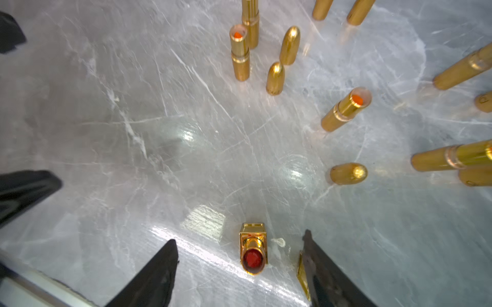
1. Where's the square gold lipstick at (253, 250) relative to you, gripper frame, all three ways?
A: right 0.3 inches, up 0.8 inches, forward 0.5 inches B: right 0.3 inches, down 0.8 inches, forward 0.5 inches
B: right 0.3 inches, down 0.8 inches, forward 0.5 inches
